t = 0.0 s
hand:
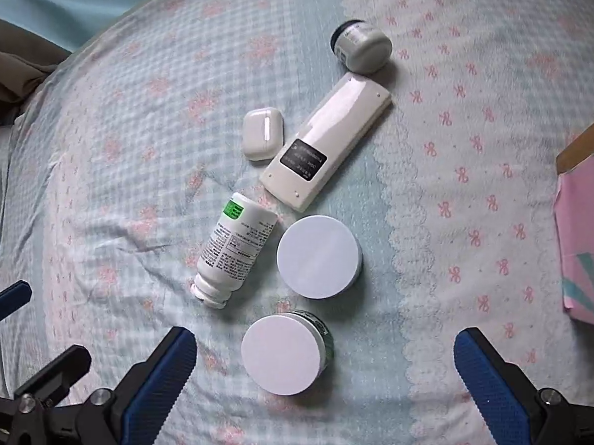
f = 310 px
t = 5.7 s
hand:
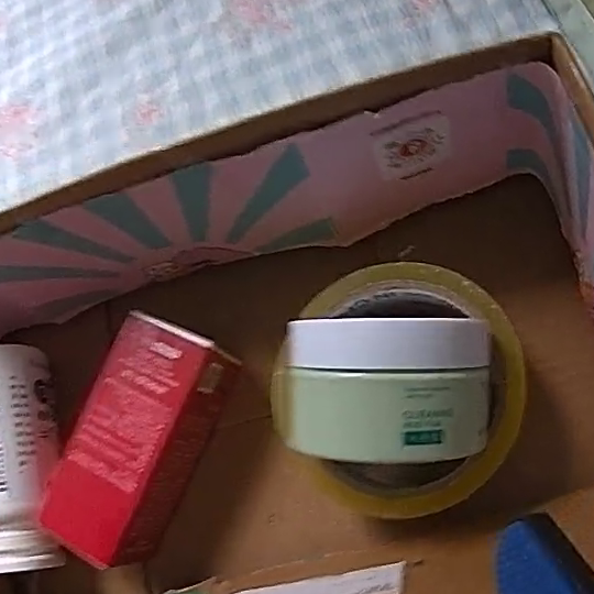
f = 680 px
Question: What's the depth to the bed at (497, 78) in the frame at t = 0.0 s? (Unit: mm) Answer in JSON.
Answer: {"value_mm": 259}

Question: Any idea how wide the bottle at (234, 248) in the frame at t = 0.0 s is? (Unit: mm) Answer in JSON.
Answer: {"value_mm": 48}

